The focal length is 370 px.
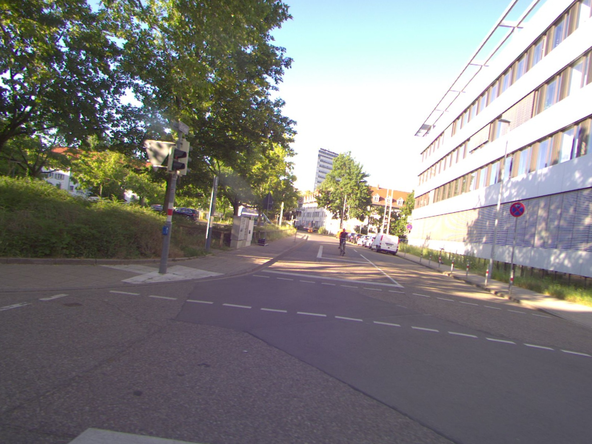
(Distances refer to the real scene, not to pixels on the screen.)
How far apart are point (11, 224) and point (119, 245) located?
2116 mm

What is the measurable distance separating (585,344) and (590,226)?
13330 mm

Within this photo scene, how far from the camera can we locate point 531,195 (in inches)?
900

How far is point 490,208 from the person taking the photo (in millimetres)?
29437

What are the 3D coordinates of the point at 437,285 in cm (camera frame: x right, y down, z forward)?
(561, 241, 1403)

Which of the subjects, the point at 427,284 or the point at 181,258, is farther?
the point at 427,284

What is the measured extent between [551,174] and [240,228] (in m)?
18.3

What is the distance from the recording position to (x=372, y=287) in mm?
10791

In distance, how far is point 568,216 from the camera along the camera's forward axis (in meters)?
18.9

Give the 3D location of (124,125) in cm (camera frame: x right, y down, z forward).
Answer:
(-823, -443, 1825)

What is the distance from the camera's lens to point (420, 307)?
836 centimetres

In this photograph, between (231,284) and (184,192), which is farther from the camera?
(184,192)

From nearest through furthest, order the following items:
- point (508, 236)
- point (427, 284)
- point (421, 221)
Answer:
point (427, 284)
point (508, 236)
point (421, 221)

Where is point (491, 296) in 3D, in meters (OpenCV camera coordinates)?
(7.43, 2.71, 13.33)

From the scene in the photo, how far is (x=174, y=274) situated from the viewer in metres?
9.22

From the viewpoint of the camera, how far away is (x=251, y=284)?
9.13 m

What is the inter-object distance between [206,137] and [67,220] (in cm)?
1045

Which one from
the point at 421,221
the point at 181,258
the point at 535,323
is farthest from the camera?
the point at 421,221

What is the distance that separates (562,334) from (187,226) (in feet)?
46.0

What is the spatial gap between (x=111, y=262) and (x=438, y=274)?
53.4ft

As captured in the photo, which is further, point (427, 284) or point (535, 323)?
point (427, 284)

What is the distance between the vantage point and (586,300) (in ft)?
41.5

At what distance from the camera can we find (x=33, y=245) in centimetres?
807
